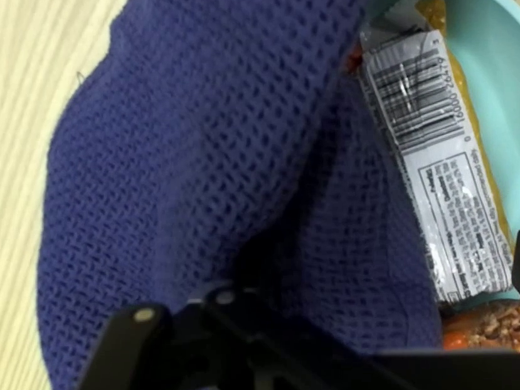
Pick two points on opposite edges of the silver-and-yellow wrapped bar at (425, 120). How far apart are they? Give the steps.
Actual size ≈ 11.3 cm
Edges: (392, 6), (476, 295)
Size in the image = √((476 - 392)² + (295 - 6)²) = 301 px
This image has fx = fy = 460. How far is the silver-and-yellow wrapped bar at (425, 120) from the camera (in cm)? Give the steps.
Distance from the camera = focal length × actual size / size in the image = 460 × 11.3 / 301 = 17.3 cm
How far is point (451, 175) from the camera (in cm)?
16.6
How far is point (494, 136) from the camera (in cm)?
18.9
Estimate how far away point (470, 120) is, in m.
0.162
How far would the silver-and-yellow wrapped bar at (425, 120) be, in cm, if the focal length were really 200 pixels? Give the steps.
Distance from the camera = focal length × actual size / size in the image = 200 × 11.3 / 301 = 7.5 cm
